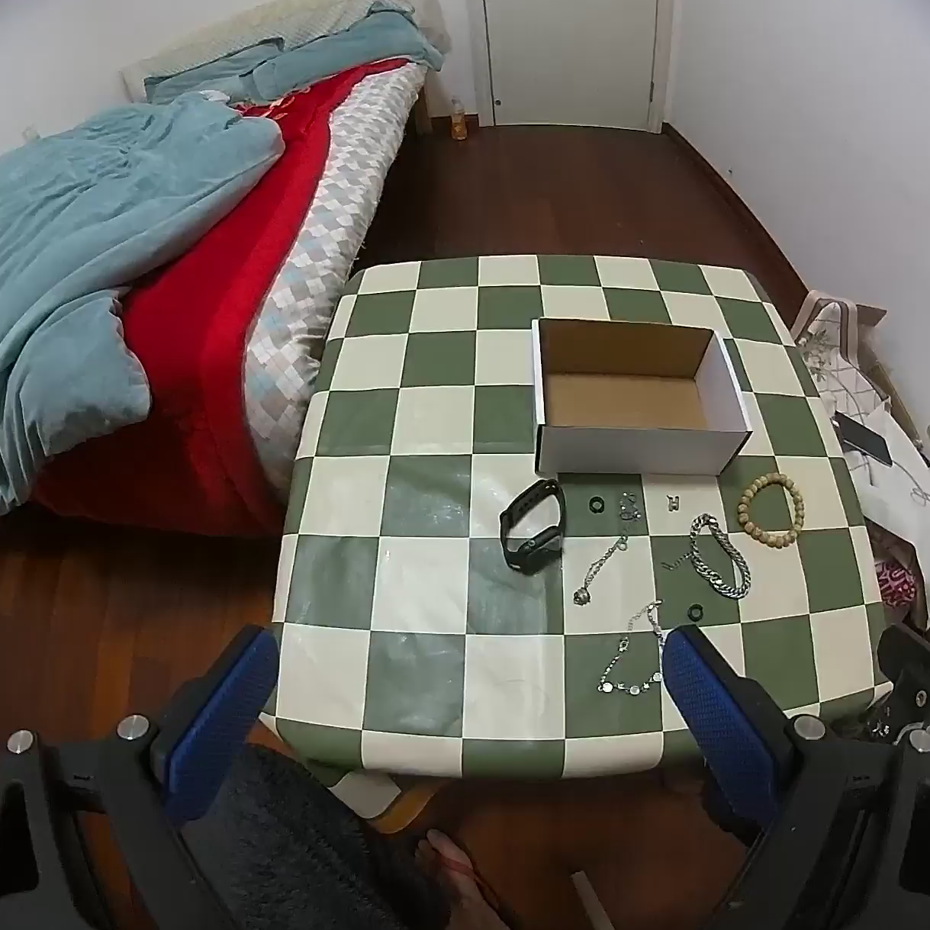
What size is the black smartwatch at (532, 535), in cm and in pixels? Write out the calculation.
Actual size ~ 7.1 cm
Endpoints: (532, 484), (532, 574)
Apparent size = 574 - 484 = 90 px
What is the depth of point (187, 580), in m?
0.84
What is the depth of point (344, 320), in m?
0.51
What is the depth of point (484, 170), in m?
1.52
